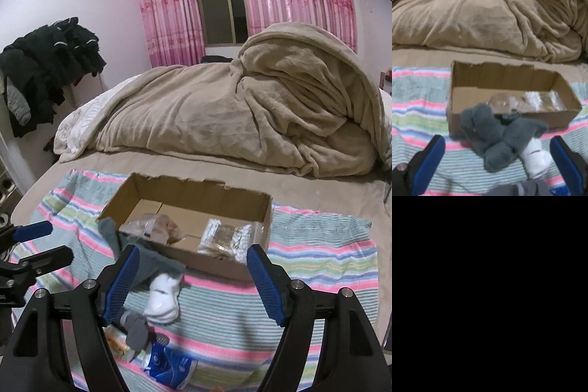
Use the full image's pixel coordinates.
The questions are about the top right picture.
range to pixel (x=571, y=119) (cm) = 27.1
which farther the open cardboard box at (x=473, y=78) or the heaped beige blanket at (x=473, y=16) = heaped beige blanket
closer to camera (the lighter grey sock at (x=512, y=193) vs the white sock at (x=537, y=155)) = lighter grey sock
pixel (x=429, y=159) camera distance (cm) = 8.4
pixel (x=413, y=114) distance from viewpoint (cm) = 24.5
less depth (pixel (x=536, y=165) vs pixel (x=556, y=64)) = pixel (x=536, y=165)
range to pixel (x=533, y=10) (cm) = 44.0
